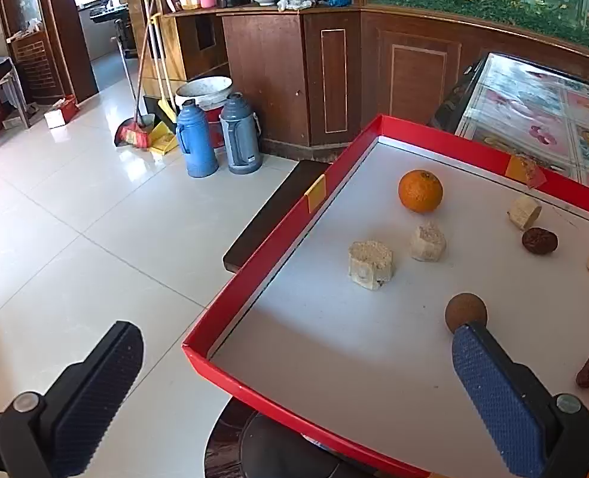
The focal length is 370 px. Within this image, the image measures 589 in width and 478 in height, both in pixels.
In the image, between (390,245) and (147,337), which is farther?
(147,337)

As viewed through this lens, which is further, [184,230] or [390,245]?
[184,230]

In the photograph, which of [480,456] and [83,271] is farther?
[83,271]

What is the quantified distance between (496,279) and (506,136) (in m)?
0.22

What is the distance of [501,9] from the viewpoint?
3.181 feet

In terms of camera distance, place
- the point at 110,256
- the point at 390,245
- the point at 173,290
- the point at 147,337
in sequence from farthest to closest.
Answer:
the point at 110,256
the point at 173,290
the point at 147,337
the point at 390,245

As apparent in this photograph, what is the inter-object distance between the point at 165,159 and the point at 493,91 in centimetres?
168.0

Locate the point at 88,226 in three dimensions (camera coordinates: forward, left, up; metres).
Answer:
(1.435, 0.905, 0.047)

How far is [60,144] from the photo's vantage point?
2107 mm

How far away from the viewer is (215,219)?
1.42m

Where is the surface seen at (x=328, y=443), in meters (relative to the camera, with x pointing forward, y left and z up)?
(0.134, -0.014, -0.084)

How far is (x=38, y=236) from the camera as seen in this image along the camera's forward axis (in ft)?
4.61

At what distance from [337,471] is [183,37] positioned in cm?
196.4

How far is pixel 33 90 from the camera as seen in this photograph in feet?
9.58

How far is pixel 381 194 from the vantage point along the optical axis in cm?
26.1

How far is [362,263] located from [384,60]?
4.424ft

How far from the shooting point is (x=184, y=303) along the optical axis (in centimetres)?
113.1

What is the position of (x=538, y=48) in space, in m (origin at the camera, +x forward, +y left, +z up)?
(0.935, -0.846, 0.647)

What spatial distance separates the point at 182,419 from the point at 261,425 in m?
0.84

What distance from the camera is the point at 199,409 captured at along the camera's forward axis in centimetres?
87.6

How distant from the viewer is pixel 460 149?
0.28m

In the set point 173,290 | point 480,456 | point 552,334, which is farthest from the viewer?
point 173,290

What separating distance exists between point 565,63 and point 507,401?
4.538ft
